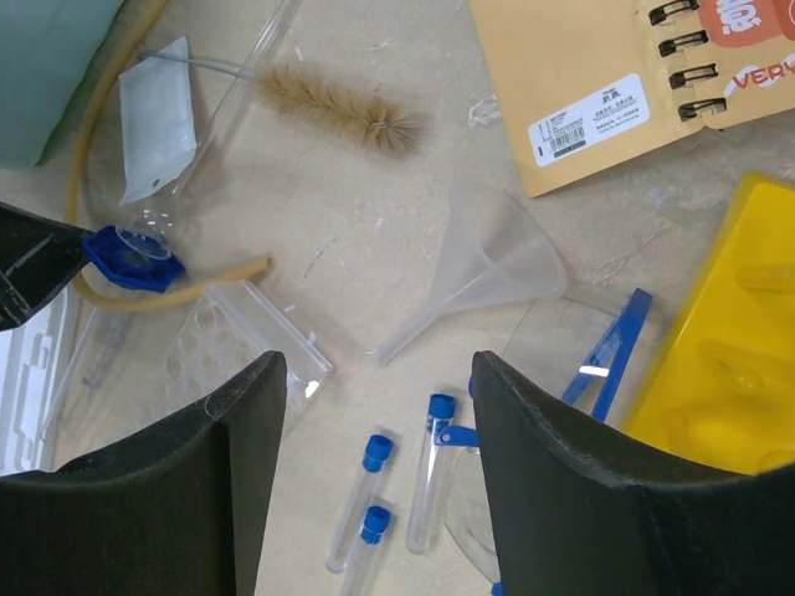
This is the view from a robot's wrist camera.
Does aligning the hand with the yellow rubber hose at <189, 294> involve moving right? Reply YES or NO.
NO.

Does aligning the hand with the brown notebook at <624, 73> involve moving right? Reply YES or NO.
YES.

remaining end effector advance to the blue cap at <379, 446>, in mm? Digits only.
36

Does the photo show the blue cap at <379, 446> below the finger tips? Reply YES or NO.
YES.

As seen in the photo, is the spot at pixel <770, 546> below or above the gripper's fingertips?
Below.

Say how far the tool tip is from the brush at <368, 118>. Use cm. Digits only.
16.0

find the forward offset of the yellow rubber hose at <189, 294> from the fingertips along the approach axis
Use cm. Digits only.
11.6

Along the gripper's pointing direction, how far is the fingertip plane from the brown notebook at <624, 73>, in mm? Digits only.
122

